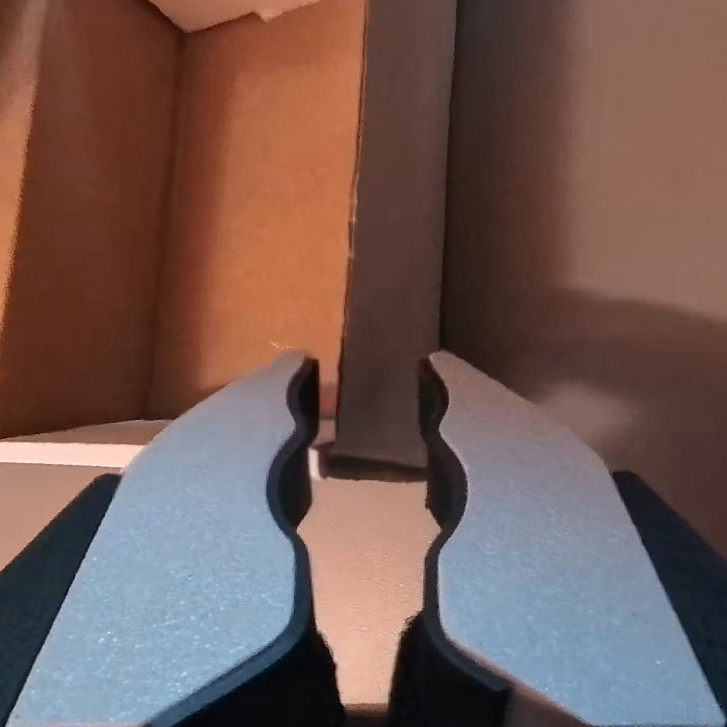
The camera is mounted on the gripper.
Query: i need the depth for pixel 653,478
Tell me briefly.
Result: Estimated at 0.148 m.
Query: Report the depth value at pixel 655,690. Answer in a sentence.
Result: I'd estimate 0.063 m.
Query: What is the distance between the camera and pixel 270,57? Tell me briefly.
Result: About 0.226 m from the camera.
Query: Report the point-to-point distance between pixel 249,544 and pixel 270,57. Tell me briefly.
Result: Around 0.189 m, point to point.
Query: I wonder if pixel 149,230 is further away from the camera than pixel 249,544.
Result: Yes.
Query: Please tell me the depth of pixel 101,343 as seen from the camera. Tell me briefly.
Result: Depth: 0.209 m.
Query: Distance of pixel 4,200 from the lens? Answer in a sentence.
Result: I'd say 0.196 m.
